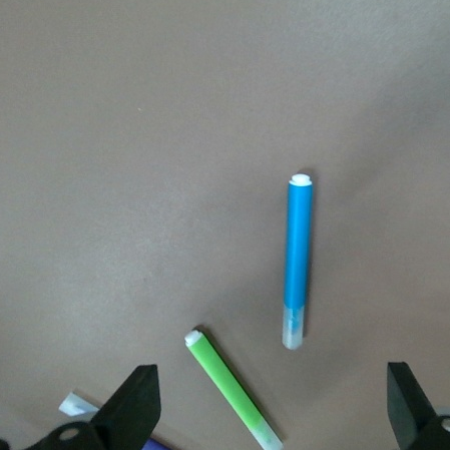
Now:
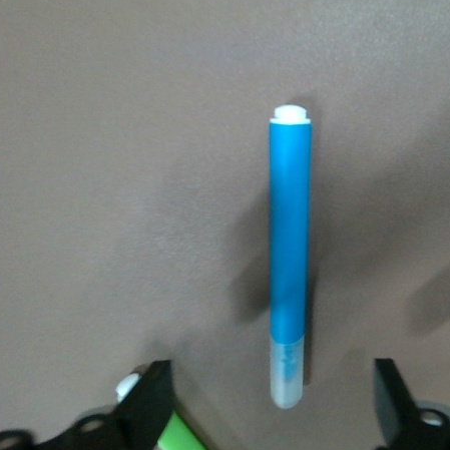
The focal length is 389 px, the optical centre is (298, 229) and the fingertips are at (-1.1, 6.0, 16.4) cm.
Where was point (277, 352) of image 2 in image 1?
[288, 313]
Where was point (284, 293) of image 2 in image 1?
[293, 278]
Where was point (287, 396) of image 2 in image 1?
[293, 342]
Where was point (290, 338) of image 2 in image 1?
[296, 305]
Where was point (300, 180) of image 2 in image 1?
[305, 217]
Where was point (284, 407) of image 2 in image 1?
[290, 348]
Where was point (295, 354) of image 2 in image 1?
[299, 315]
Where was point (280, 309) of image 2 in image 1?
[290, 289]
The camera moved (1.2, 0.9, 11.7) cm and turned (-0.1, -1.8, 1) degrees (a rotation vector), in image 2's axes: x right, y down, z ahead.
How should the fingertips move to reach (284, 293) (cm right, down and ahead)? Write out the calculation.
Match in image 1: (293, 278)
Lens distortion: small
With the camera's turn undone = (293, 278) rotated by (0.1, 1.8, -1) degrees = (306, 277)
Disparity in x = 306 − 284 = 22 px
Pixels from centre = 306 − 298 = 8 px
Depth = (focal length × move right − pixels from centre × move ahead) ÷ disparity = (389 × 1.2 − 8 × 11.7) ÷ 22 = (466.8 − 93.6) ÷ 22 = 373.2 ÷ 22 = 17.0 cm
Right of the camera = (x − centre x) × depth ÷ focal length = (284 − 298) × 17.0 ÷ 389 = -0.6 cm
Down from the camera = (y − centre y) × depth ÷ focal length = (293 − 229) × 17.0 ÷ 389 = 2.8 cm
Offset = (right, down, depth) − fingertips = (-0.6, 2.8, 17.0) − (-1.1, 6.0, 16.4) = (0.5, -3.2, 0.6) cm
If I closed now, would that point be between the fingertips? no
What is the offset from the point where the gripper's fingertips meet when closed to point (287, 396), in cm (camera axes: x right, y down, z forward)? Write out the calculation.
Match in image 1: (293, 342)
Lens distortion: small
With the camera's turn undone = (293, 342) rotated by (0.1, 1.8, -1) degrees = (307, 341)
Disparity in y = 341 − 396 = -55 px
Pixels from centre = 341 − 229 = 112 px
Depth = (focal length × move down − pixels from centre × move ahead) ÷ disparity = (389 × 0.9 − 112 × 11.7) ÷ (-55) = (350.1 − 1310.4) ÷ (-55) = -960.3 ÷ (-55) = 17.5 cm
Right of the camera = (x − centre x) × depth ÷ focal length = (287 − 298) × 17.5 ÷ 389 = -0.5 cm
Down from the camera = (y − centre y) × depth ÷ focal length = (396 − 229) × 17.5 ÷ 389 = 7.5 cm
Offset = (right, down, depth) − fingertips = (-0.5, 7.5, 17.5) − (-1.1, 6.0, 16.4) = (0.6, 1.5, 1.1) cm
If I closed now, would that point be between the fingertips? maybe
